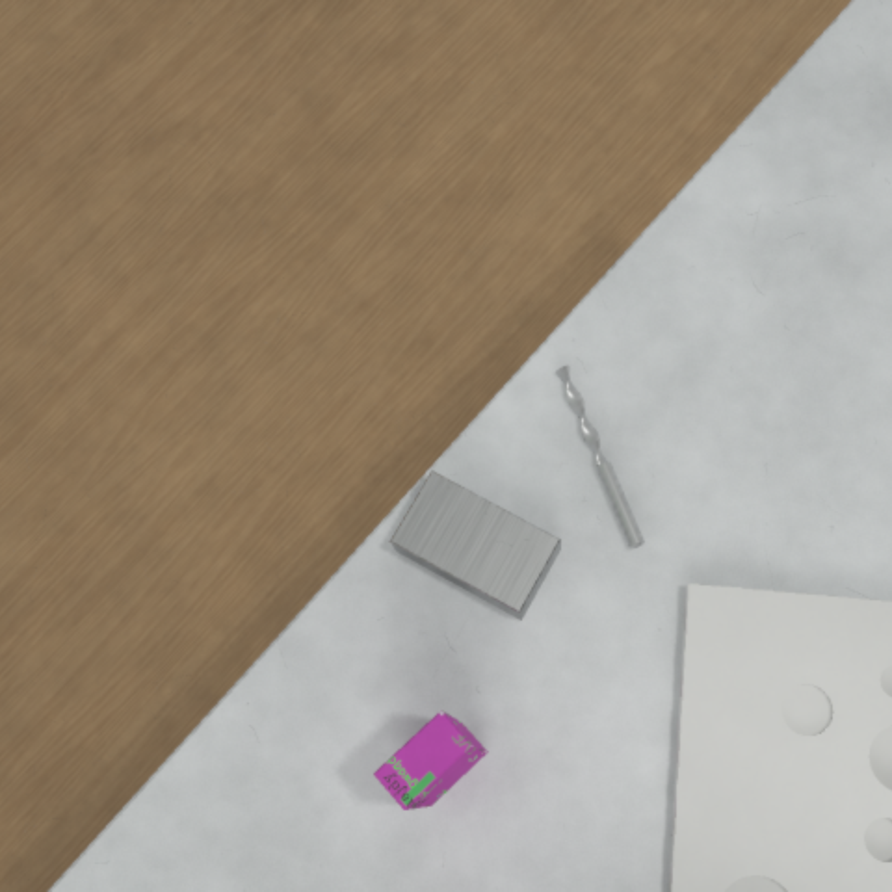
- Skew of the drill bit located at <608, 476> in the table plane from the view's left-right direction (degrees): 70
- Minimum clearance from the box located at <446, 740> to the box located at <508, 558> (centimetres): 5.7
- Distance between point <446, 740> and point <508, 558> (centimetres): 11.6
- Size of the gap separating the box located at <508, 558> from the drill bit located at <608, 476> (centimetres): 3.2
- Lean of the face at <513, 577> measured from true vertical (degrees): 90
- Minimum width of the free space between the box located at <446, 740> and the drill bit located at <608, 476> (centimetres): 11.8
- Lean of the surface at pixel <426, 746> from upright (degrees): 90
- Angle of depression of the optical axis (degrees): 73
